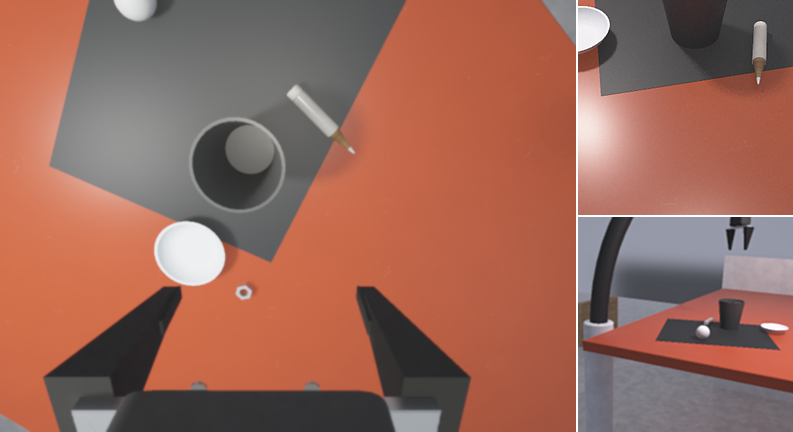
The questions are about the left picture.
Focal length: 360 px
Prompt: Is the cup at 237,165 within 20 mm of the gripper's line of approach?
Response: Nope.

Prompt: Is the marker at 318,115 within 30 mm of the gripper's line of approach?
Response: Nope.

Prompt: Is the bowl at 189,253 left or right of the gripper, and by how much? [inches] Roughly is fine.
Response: 5 in left.

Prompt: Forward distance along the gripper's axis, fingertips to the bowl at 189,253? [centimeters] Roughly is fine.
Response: 26 cm.

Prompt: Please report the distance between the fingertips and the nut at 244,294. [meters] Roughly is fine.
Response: 0.31 m.

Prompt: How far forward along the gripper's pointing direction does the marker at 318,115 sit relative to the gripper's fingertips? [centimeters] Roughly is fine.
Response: 25 cm.

